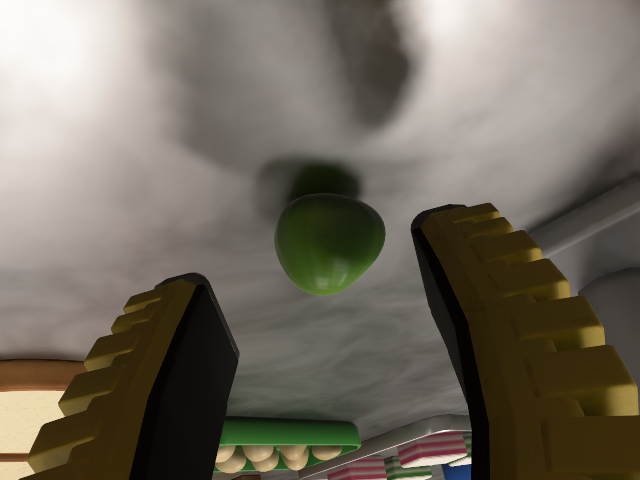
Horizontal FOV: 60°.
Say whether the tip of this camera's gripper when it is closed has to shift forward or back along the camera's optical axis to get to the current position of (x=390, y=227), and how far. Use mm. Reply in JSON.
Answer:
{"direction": "forward", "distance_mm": 50}

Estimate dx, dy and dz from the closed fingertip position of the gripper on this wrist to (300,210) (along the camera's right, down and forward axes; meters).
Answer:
(-0.005, -0.023, 0.012)

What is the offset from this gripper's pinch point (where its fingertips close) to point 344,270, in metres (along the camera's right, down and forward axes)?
(0.007, -0.007, 0.011)

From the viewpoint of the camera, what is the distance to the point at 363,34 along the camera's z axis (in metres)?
0.118

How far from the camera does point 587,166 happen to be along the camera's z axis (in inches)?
6.98

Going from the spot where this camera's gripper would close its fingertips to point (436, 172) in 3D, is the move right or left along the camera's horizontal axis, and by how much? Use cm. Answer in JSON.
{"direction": "right", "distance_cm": 3.5}

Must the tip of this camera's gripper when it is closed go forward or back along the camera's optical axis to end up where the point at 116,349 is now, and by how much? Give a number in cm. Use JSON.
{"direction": "back", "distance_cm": 2.5}

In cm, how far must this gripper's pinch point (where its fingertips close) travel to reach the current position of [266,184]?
3.9

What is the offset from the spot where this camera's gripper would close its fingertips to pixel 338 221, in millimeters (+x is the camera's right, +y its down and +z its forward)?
(5, -20, 10)

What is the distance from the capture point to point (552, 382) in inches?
2.89

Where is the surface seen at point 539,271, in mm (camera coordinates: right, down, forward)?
(38, 6, 96)

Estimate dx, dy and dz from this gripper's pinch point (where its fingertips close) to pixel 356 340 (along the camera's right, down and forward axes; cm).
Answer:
(1.9, 3.6, 14.2)

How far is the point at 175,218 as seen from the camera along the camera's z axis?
0.164 meters

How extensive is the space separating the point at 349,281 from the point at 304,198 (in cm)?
2.6

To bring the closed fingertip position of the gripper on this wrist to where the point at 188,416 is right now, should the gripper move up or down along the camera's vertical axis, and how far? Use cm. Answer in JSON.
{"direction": "down", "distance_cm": 2.0}

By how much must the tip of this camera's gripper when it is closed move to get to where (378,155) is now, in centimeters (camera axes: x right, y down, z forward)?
(1.6, -3.9, 1.5)

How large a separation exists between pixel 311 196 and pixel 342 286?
0.027m

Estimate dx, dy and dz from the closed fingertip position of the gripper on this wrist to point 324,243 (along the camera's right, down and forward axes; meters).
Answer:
(0.001, -0.014, 0.009)

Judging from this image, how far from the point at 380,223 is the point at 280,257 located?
0.031m

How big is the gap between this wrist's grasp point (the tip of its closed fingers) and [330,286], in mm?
14
